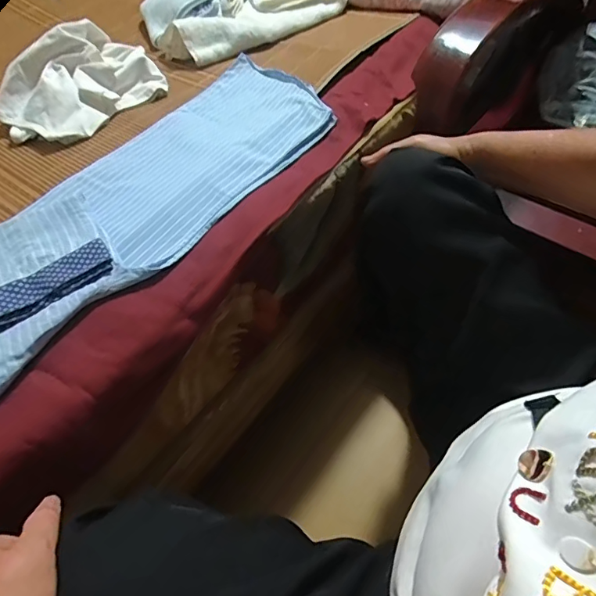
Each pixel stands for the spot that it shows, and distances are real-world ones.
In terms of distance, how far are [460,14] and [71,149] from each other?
60.6 centimetres

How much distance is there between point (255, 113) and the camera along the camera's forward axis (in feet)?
2.283

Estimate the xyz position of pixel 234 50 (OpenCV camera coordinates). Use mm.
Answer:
(-115, -452, 834)

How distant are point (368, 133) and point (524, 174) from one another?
276 millimetres

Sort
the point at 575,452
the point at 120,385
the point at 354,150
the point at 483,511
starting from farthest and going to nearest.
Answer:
the point at 354,150, the point at 120,385, the point at 483,511, the point at 575,452

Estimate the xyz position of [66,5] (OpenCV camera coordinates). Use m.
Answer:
(-0.538, -0.685, 1.090)

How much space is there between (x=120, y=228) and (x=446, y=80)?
1.488ft

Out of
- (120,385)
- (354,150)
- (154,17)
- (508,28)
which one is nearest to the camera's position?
(120,385)

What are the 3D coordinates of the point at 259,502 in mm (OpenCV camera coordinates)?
(-51, 278, 651)

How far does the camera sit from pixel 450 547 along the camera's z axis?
0.299 meters

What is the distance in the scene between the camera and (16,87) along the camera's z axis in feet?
2.423

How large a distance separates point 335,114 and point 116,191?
330mm

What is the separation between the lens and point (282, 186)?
1.948 feet

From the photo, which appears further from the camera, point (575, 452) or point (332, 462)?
point (332, 462)

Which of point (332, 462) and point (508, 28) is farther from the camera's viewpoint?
point (508, 28)

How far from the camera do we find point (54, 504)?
36.4cm

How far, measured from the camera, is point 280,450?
2.267 feet

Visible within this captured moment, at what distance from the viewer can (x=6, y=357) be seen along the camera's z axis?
46.2 cm

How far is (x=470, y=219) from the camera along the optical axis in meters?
0.434

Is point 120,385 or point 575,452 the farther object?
point 120,385

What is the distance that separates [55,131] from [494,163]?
24.54 inches

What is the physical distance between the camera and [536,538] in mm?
226

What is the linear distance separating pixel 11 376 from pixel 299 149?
0.429 m
